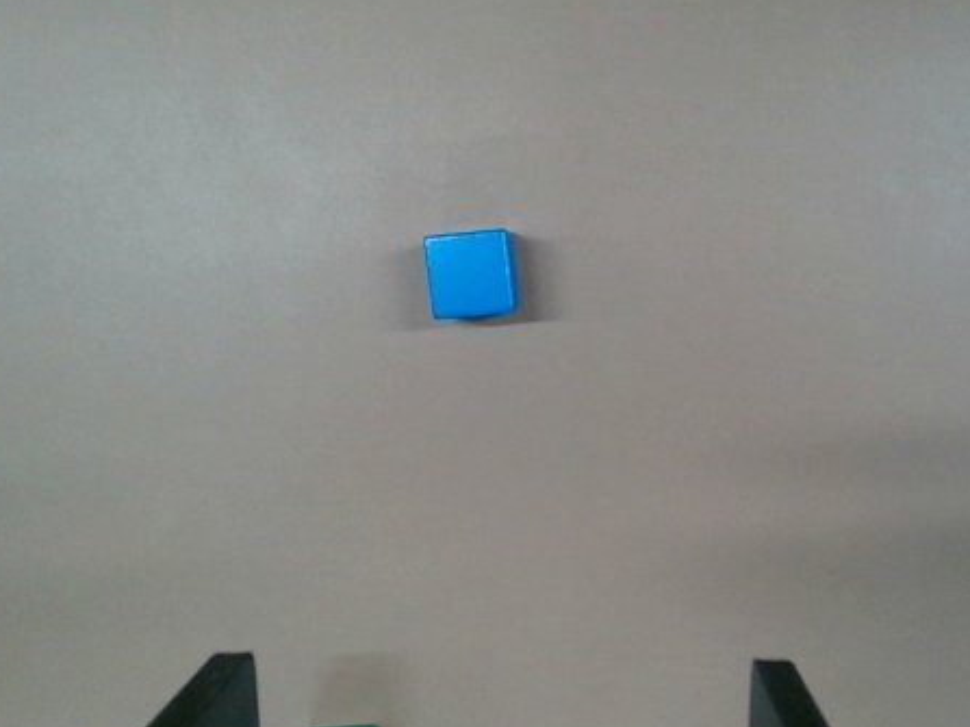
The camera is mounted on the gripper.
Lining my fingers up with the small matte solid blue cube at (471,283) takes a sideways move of 4.3 cm left.
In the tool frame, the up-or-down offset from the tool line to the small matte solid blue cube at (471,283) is 7.4 cm up.
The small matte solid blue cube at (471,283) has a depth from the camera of 50.2 cm.
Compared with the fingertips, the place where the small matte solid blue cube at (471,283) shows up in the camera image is higher.
